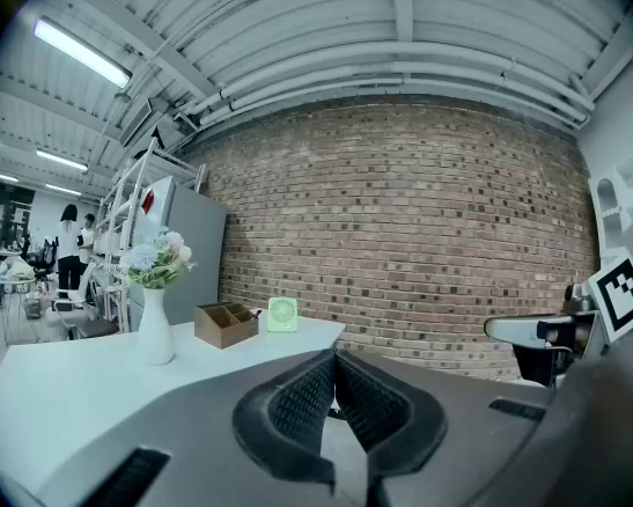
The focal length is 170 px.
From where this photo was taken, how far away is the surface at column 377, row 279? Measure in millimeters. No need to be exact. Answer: 1017 mm.
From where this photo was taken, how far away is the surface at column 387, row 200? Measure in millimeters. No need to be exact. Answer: 1048 mm.
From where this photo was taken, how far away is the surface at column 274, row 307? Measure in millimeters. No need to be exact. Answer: 785 mm.
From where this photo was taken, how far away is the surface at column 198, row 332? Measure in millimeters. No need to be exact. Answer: 554 mm.
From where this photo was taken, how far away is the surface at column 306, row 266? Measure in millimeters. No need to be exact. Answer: 1186 mm.
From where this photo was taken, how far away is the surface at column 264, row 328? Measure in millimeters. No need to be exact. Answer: 761 mm.
